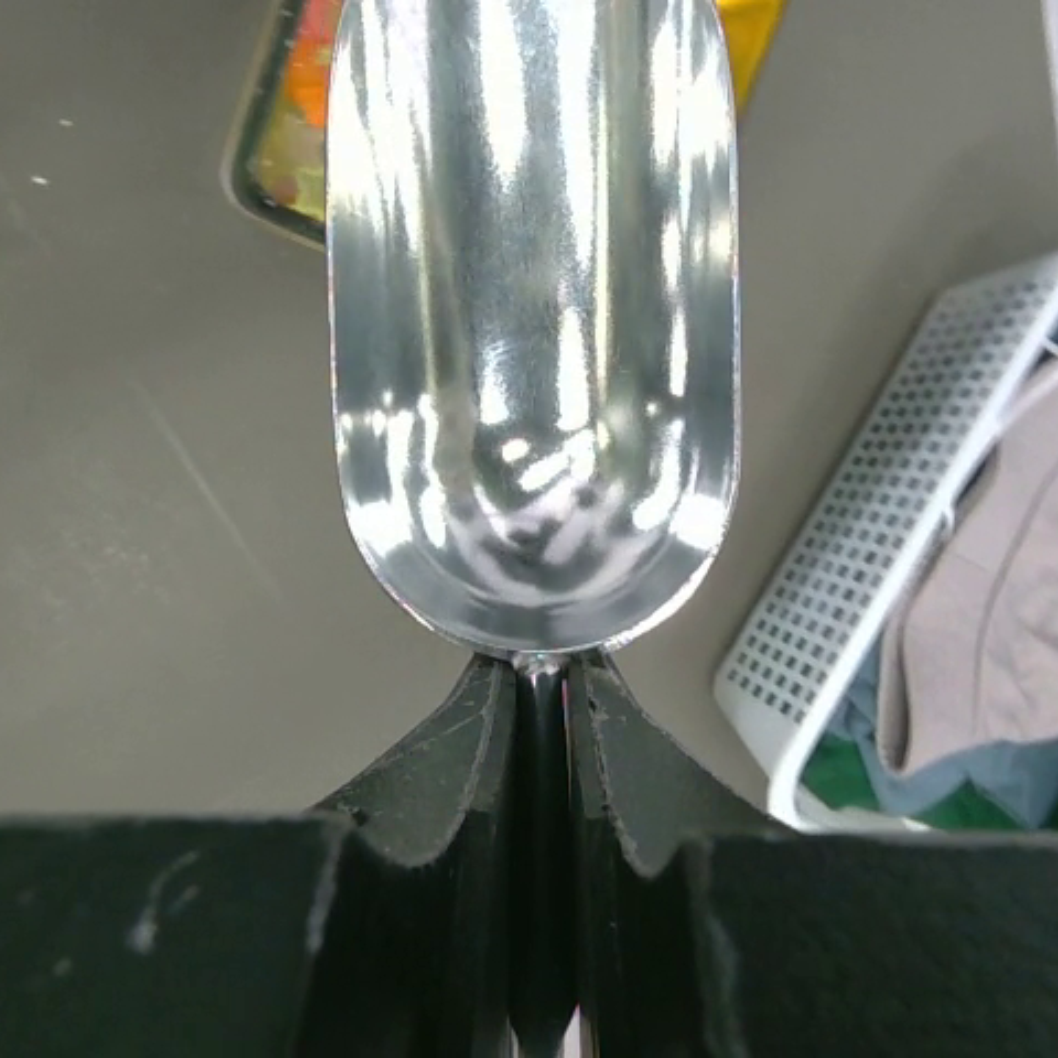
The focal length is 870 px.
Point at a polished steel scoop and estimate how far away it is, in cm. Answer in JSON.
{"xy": [534, 155], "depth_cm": 9.4}
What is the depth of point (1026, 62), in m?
0.490
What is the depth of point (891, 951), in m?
0.031
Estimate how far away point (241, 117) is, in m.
0.301
